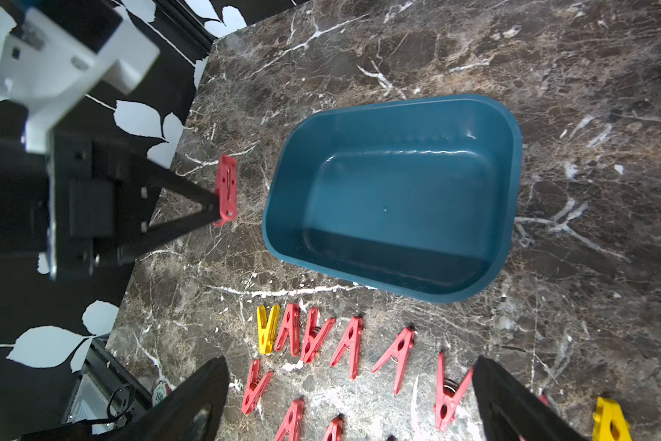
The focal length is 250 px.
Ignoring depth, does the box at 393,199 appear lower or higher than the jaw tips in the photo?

In the photo, the box at 393,199 appears higher than the jaw tips.

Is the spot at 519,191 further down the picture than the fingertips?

No.

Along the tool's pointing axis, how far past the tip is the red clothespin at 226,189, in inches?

It's 5.3 in.

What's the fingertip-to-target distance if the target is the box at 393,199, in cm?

Something like 21.4 cm.

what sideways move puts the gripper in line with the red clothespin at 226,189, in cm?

Should be 10.4 cm left.

